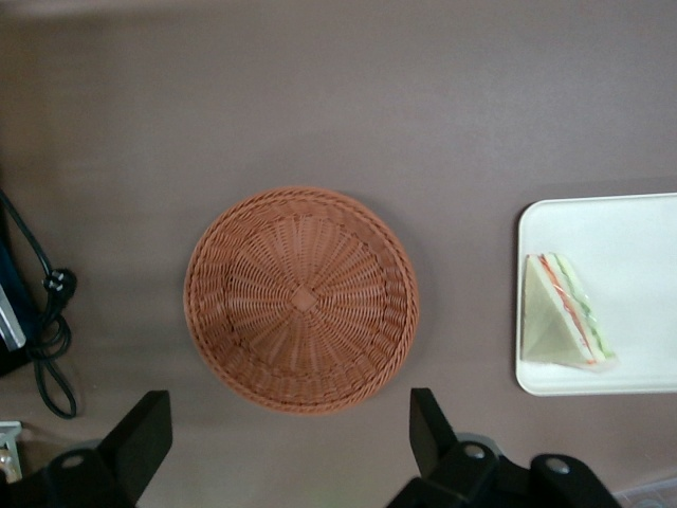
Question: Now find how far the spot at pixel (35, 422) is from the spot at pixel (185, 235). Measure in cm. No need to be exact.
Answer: 39 centimetres

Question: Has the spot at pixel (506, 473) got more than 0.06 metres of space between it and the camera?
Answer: Yes

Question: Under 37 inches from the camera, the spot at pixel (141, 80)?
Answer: Yes

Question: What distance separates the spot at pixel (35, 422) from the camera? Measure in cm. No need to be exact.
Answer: 63 centimetres

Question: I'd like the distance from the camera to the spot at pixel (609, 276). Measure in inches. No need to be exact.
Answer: 21 inches

